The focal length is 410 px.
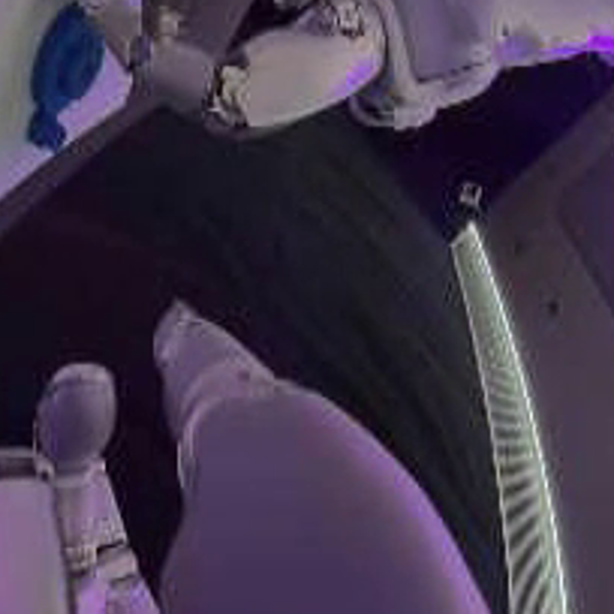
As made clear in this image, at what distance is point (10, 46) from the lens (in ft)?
0.518

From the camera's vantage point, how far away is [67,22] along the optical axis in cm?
18.8

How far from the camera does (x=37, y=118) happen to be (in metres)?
0.214

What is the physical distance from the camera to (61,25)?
0.611ft
